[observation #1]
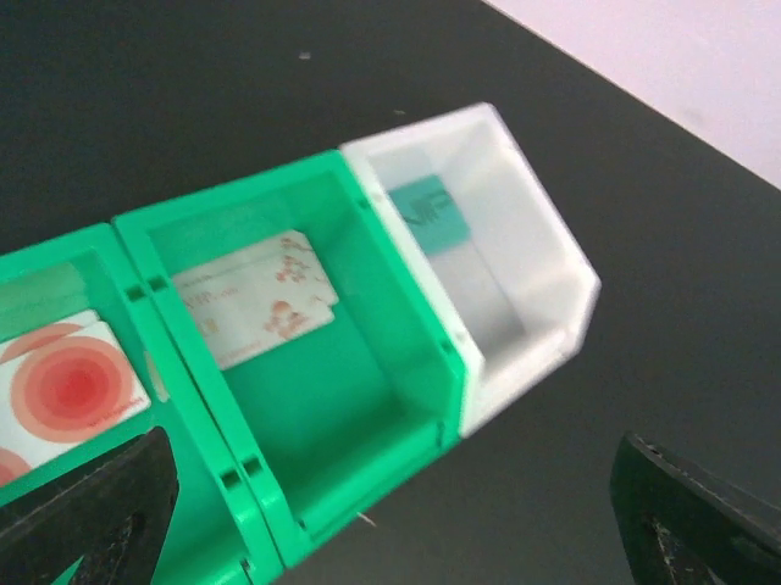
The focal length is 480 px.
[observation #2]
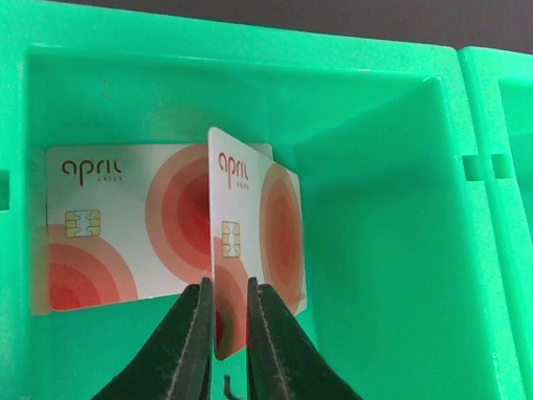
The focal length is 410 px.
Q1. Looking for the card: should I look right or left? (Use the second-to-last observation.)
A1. Left

